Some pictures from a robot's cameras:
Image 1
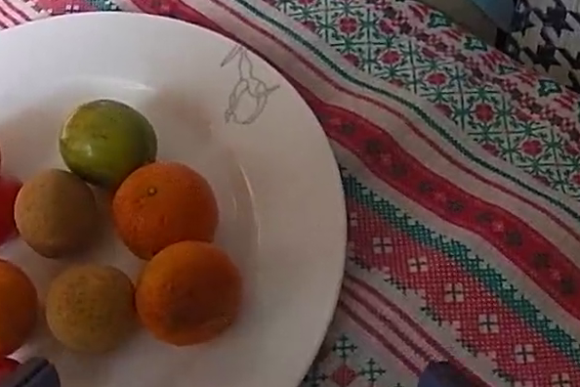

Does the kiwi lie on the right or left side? left
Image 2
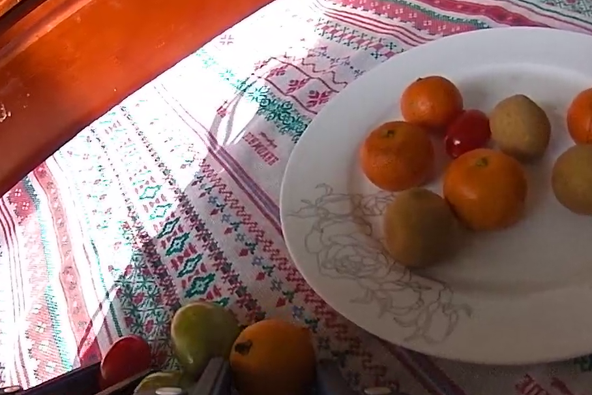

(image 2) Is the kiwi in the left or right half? right
